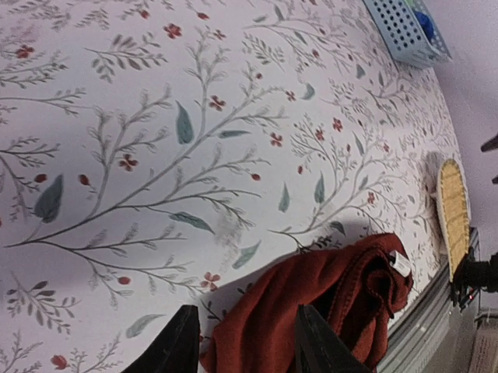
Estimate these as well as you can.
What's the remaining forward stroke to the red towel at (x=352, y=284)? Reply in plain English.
Depth-wise, along the approach, the red towel at (x=352, y=284) lies in front of the fingers by 3.4 inches.
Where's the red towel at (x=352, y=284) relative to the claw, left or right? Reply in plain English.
Aligning the TCP with the red towel at (x=352, y=284) requires a shift to the right.
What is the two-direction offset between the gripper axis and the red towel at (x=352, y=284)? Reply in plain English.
To center the red towel at (x=352, y=284) on the tool axis, the gripper moves 3.5 inches right and 3.1 inches down.
